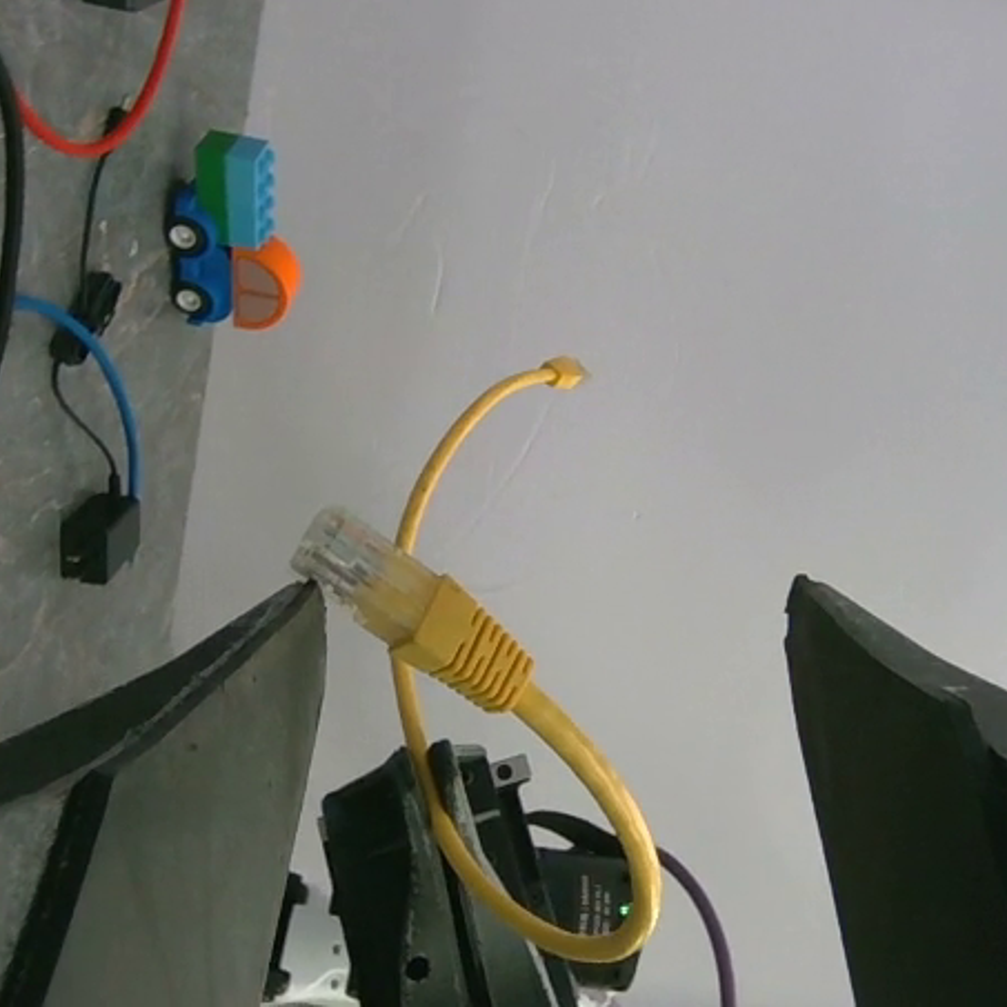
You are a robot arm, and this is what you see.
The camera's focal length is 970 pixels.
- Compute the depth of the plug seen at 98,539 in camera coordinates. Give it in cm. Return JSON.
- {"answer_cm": 53.2}
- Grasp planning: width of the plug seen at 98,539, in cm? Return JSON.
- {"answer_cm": 4.4}
